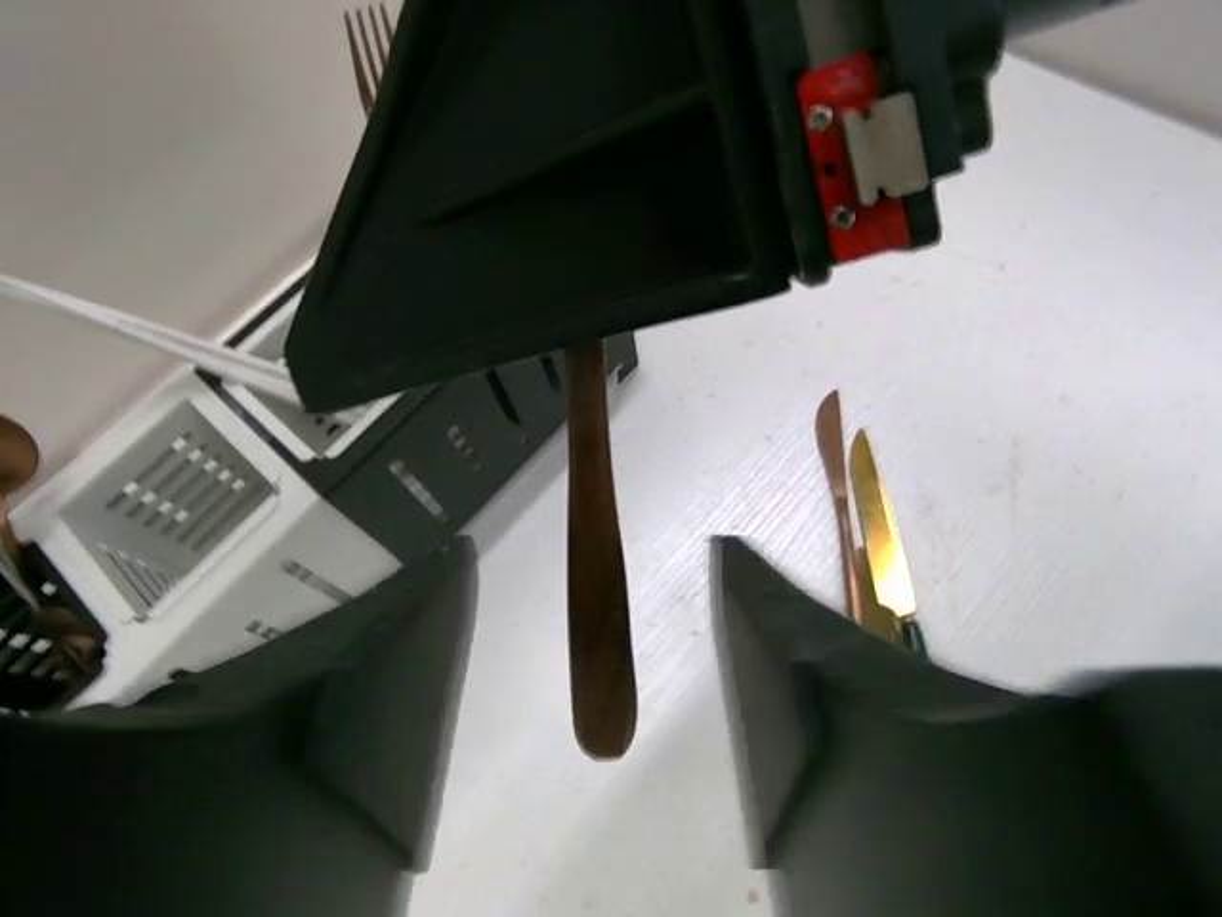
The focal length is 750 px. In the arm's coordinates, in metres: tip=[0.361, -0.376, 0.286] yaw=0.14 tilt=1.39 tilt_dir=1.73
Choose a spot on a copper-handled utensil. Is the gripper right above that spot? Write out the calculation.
Copper-handled utensil: pixel (594, 574)
Spot straight below the gripper: (587, 550)
Gap right in the image ≈ 0.005 m
Gap up in the image ≈ -0.011 m
Image right, in the arm's axes = (cos(yaw), sin(yaw)) = (cos(0.14), sin(0.14)) = (0.990, 0.140)
Image up, in the arm's axes = (-sin(yaw), cos(yaw)) = (-0.140, 0.990)
Move = gap right × image right + gap up × image up = 0.005 × (0.990, 0.140) + (-0.011) × (-0.140, 0.990) = (0.006, -0.010) m
Target = tip + move = (0.361, -0.376) + (0.006, -0.010) = (0.367, -0.386) m
Distance to move = √(0.006² + (-0.010)²) = 0.012 m
Lined up (within 0.02 m)? 0.012 < 0.02, so yes
